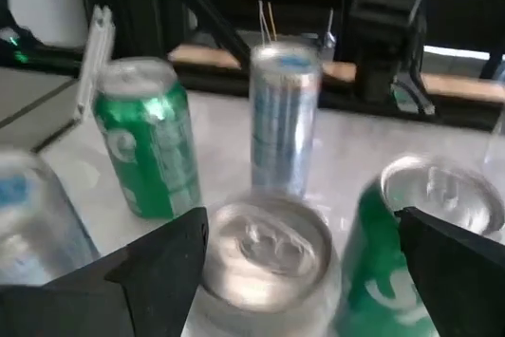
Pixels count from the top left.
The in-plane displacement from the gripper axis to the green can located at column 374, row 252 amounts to 3.3 cm to the right and 2.6 cm down.
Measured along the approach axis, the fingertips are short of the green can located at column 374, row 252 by 1.8 cm.
